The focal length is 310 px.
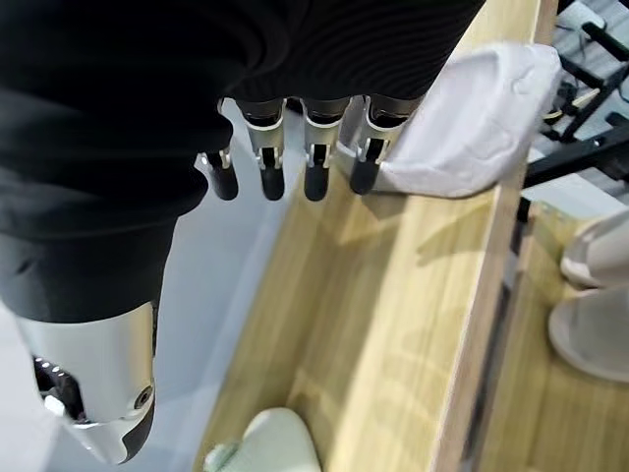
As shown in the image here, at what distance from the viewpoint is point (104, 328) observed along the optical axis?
63 millimetres

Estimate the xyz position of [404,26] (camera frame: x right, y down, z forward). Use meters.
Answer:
(0.021, -0.044, 0.061)

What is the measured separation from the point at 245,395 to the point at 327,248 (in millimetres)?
219

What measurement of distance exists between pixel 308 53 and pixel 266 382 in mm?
394

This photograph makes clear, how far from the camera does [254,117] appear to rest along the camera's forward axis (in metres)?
0.12

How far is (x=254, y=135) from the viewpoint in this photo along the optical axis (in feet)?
0.47

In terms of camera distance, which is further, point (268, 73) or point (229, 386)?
point (229, 386)

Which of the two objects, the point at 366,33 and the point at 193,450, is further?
the point at 193,450

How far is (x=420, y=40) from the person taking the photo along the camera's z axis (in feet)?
0.21

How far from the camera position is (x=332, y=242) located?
42.4 centimetres

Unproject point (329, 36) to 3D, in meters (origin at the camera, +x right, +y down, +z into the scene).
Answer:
(0.006, -0.043, 0.062)

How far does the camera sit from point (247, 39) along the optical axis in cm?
5.0

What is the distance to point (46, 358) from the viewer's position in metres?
0.06

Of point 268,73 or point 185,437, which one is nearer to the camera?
point 268,73

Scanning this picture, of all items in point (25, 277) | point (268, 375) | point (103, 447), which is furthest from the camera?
point (268, 375)

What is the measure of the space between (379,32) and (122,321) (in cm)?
7.9

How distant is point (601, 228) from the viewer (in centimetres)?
39.5

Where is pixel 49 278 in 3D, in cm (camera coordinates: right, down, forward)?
(-4.4, 0.5, 5.4)

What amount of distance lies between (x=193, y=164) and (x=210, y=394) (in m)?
0.42

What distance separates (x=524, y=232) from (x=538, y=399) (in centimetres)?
23.5

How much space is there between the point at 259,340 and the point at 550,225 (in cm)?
46.3

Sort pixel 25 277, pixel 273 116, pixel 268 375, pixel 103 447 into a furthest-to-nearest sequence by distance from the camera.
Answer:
pixel 268 375, pixel 273 116, pixel 103 447, pixel 25 277

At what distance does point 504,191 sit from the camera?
0.603ft
